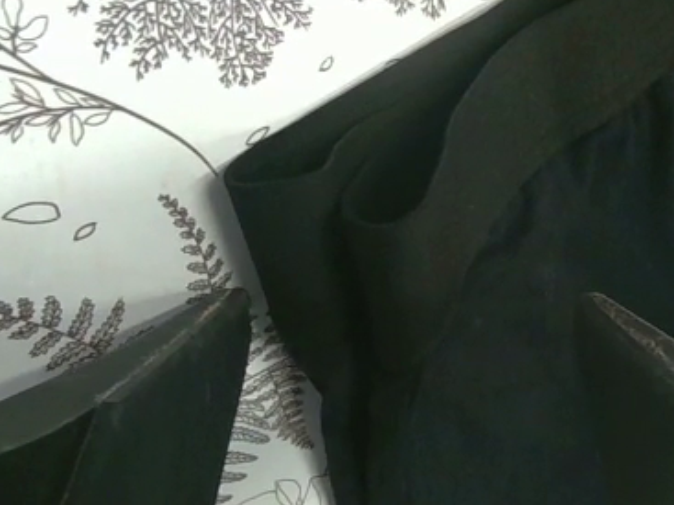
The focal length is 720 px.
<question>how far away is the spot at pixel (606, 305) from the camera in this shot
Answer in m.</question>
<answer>0.130</answer>
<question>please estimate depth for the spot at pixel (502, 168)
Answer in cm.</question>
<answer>17.2</answer>
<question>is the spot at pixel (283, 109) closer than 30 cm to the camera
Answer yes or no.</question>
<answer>Yes.</answer>
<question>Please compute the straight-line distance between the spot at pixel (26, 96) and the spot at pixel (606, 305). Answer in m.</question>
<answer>0.106</answer>
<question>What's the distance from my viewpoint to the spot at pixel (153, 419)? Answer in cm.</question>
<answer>10.5</answer>
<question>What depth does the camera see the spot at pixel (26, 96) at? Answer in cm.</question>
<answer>11.9</answer>
